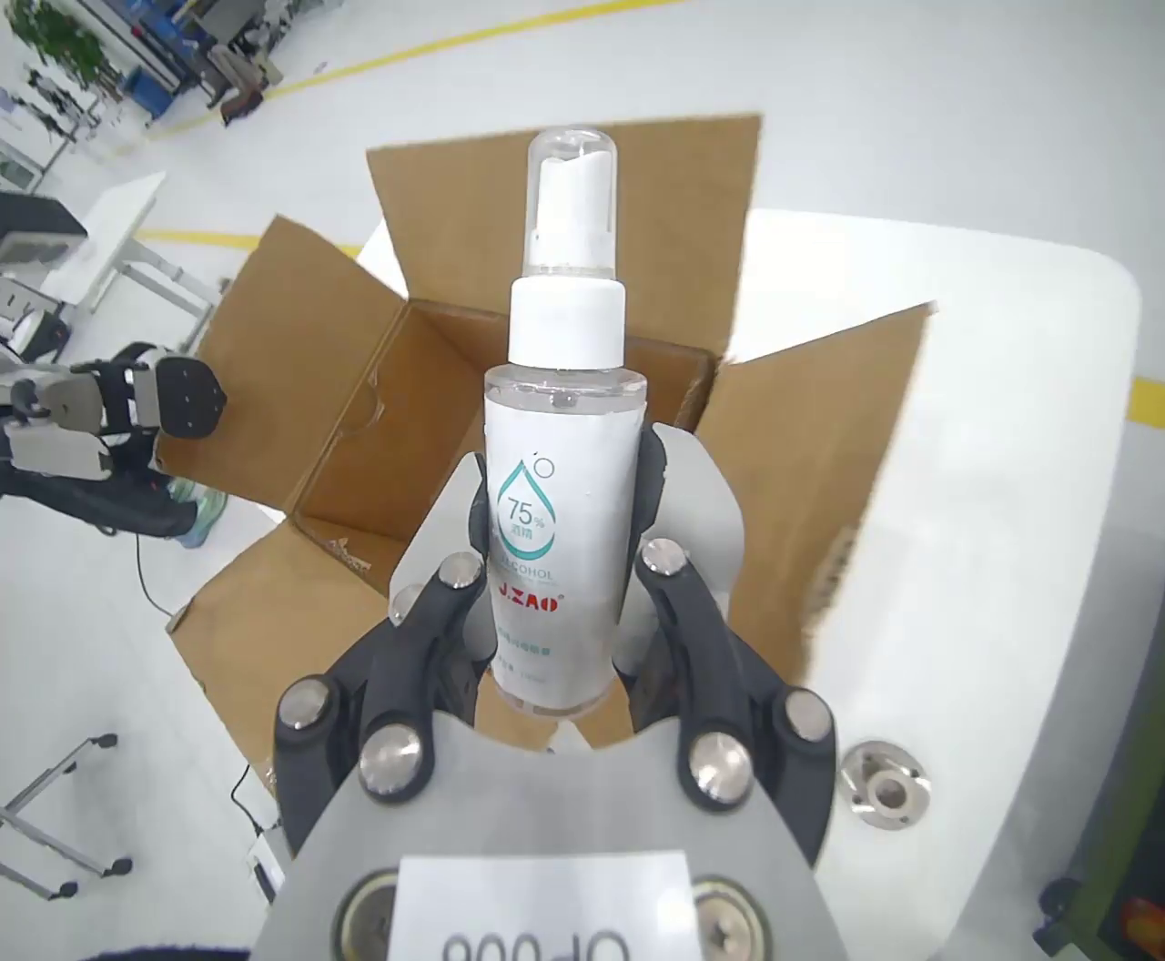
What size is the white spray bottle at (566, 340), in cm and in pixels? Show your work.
Real span ≈ 13.9 cm
Endpoints: (566, 129), (566, 716)
Span in pixels = 716 - 129 = 587 px
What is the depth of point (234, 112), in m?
3.236
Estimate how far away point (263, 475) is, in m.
0.356
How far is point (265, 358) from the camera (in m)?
0.340
